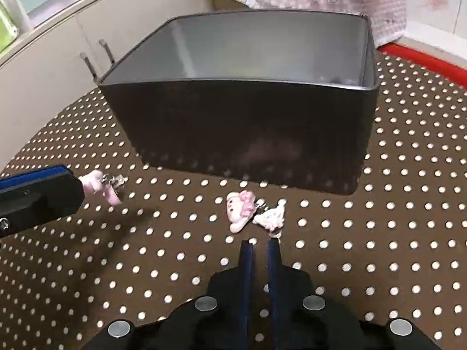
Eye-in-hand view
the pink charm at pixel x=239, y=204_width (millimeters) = 15
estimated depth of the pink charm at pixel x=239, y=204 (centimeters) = 14.7
